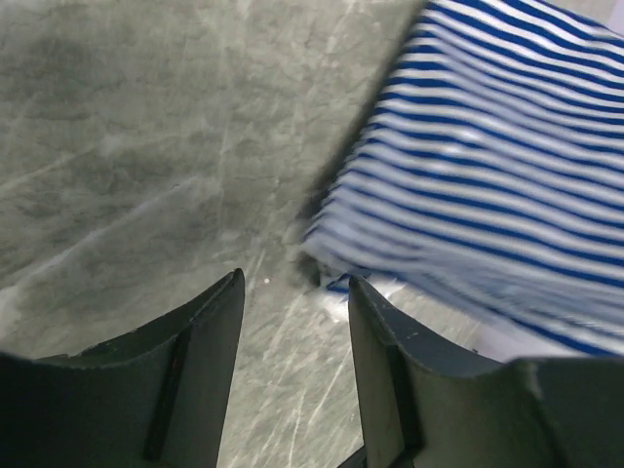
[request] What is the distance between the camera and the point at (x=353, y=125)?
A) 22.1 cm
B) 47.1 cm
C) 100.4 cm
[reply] A)
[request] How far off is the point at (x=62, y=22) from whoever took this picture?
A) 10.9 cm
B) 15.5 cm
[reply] A)
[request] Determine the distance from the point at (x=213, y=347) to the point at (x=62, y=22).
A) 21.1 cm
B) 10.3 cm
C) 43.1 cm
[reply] B)
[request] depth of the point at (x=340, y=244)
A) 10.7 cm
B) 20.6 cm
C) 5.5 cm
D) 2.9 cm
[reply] B)
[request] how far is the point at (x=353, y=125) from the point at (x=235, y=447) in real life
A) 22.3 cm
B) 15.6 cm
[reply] A)
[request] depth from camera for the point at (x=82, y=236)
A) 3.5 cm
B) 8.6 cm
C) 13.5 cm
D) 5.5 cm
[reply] C)
